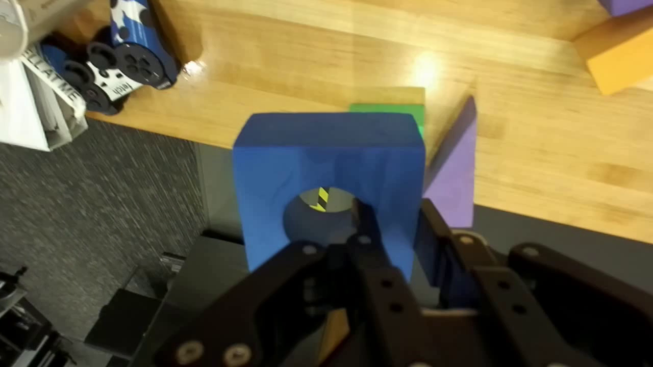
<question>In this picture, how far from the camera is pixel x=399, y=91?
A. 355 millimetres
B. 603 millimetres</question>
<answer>A</answer>
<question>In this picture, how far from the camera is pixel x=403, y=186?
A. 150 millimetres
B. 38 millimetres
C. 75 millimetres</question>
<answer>A</answer>
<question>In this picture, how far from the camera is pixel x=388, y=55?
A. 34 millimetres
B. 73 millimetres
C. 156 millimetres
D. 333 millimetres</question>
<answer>D</answer>
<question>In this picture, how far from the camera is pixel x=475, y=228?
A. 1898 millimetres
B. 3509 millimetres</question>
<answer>A</answer>
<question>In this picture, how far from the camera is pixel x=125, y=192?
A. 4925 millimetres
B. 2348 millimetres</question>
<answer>B</answer>
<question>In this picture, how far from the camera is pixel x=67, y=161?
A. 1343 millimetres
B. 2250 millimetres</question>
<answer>B</answer>
